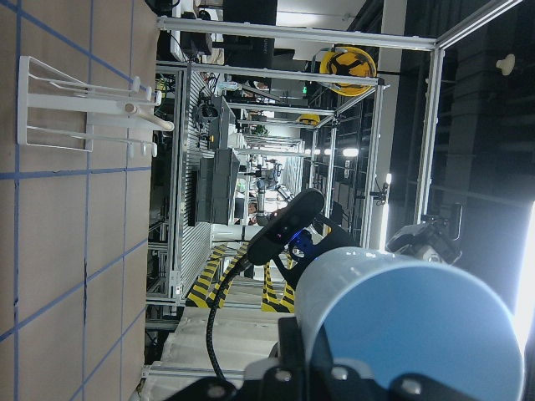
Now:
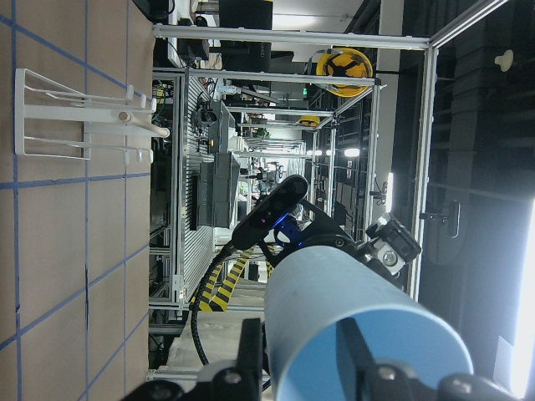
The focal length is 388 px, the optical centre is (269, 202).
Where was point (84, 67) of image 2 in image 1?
[89, 57]
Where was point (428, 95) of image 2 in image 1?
[433, 96]
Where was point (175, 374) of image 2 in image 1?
[170, 370]
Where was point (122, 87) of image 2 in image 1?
[126, 79]
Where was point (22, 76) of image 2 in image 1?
[27, 64]
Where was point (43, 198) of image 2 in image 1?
[44, 189]
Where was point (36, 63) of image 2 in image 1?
[41, 51]
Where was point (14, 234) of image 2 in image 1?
[14, 225]
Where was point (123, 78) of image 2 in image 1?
[127, 69]
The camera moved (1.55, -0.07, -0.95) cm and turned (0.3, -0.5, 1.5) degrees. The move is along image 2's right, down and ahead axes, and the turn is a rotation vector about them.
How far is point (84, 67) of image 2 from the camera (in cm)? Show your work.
Match in image 1: (89, 57)
Lens distortion: small
Without the rotation = (89, 57) rotated by (-0.3, 0.5, -1.5) degrees = (90, 65)
Parallax in x = 90 − 84 = 6 px, too small to triangulate
Estimated depth ≈ 80.1 cm
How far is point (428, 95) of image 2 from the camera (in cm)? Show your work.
Match in image 1: (433, 96)
Lens distortion: small
Without the rotation = (433, 96) rotated by (-0.3, 0.5, -1.5) degrees = (434, 93)
Parallax in x = 434 − 428 = 6 px, too small to triangulate
Estimated depth ≈ 124.5 cm
